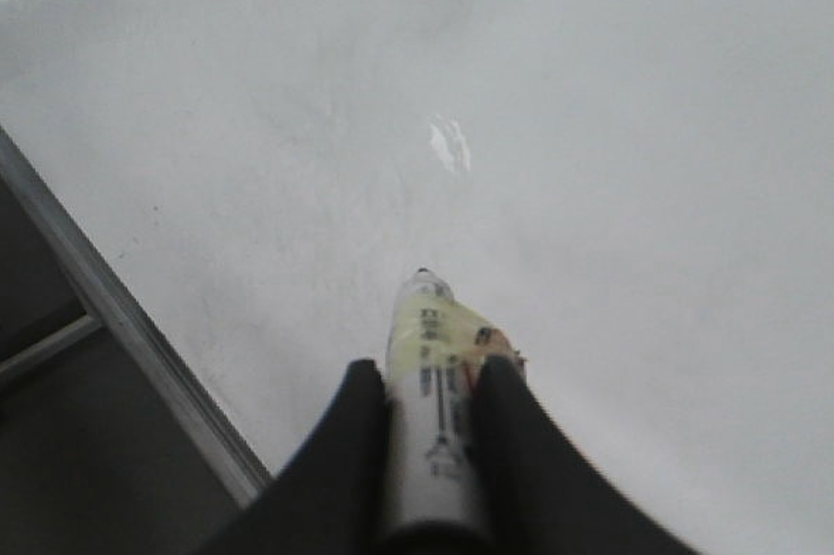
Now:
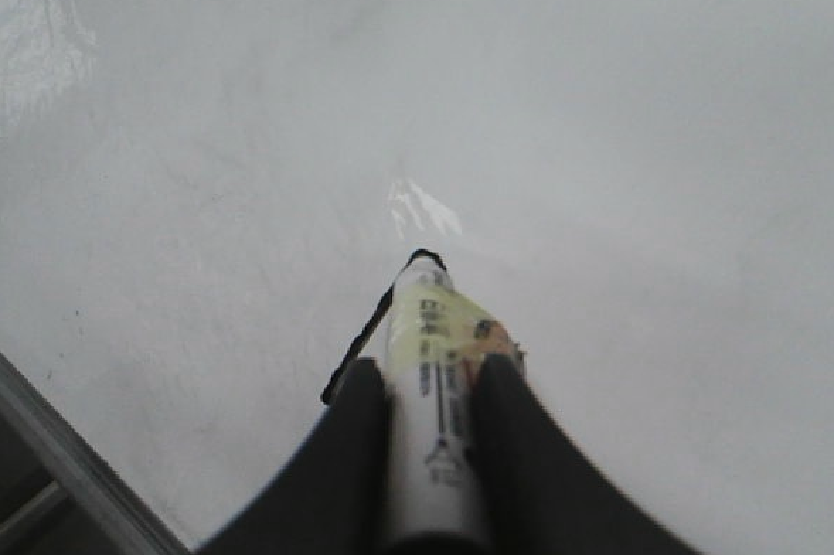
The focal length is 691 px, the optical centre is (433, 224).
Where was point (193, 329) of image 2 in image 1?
[258, 243]
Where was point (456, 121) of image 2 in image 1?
[513, 124]
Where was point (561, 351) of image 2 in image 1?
[559, 323]
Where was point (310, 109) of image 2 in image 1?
[391, 84]
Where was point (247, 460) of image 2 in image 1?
[288, 356]
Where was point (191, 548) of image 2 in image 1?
[229, 416]
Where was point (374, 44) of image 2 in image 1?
[456, 43]
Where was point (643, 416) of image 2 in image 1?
[611, 383]
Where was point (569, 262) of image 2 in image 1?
[580, 257]
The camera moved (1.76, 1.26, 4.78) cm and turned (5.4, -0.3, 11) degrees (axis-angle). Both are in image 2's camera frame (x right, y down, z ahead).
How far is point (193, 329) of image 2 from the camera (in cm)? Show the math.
Same point in image 1: (258, 243)
Lens distortion: small
Corrected for the turn = (258, 243) rotated by (-5.4, 0.3, -11) degrees = (273, 341)
Parallax in x = 273 − 193 = 80 px
Pixels from centre = 273 − 433 = -160 px
Depth = (focal length × move right − pixels from centre × move ahead) ÷ parallax = (691 × 1.76 − (-160) × 4.78) ÷ 80 = (1216.16 − (-764.8)) ÷ 80 = 1980.96 ÷ 80 = 24.8 cm
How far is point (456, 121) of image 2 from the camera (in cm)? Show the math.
Same point in image 1: (513, 124)
Lens distortion: small
Corrected for the turn = (513, 124) rotated by (-5.4, 0.3, -11) degrees = (502, 176)
Parallax in y = 176 − 121 = 55 px
Pixels from centre = 176 − 224 = -48 px
Depth = (focal length × move down − pixels from centre × move ahead) ÷ parallax = (691 × 1.26 − (-48) × 4.78) ÷ 55 = (870.66 − (-229.44)) ÷ 55 = 1100.1 ÷ 55 = 20.0 cm
